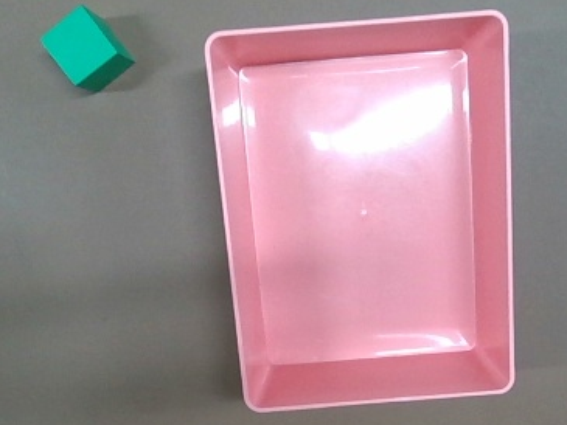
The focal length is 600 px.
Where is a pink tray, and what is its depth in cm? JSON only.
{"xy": [361, 132], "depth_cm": 58.0}
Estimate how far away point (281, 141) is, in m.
0.58
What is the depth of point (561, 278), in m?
0.61
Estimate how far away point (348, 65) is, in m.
0.57
